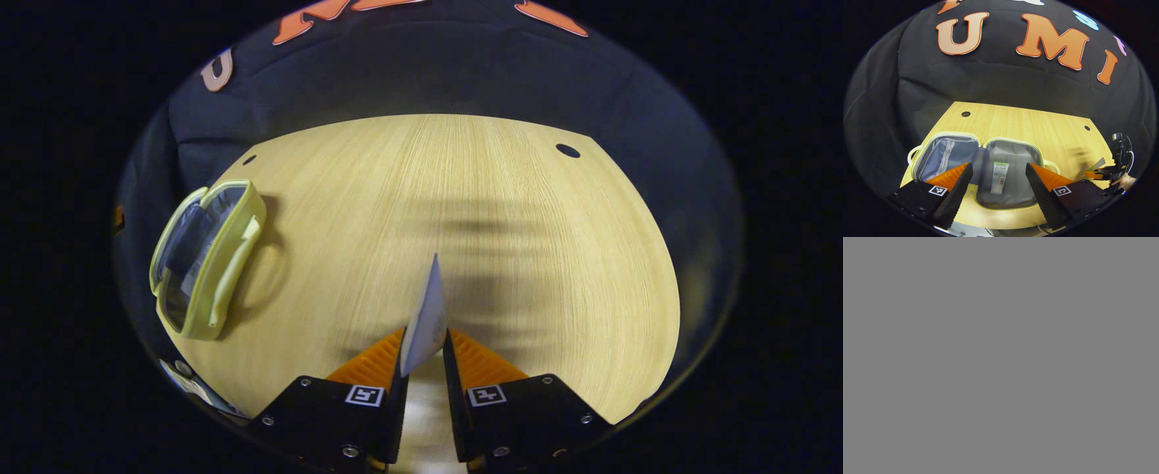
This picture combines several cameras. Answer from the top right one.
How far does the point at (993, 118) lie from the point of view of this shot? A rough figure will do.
65 cm
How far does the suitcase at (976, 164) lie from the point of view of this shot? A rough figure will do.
31 cm
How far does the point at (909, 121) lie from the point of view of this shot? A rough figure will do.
66 cm
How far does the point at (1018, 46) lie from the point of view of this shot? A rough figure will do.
39 cm
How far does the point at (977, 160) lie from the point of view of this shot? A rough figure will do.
33 cm
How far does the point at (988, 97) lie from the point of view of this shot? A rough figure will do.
69 cm
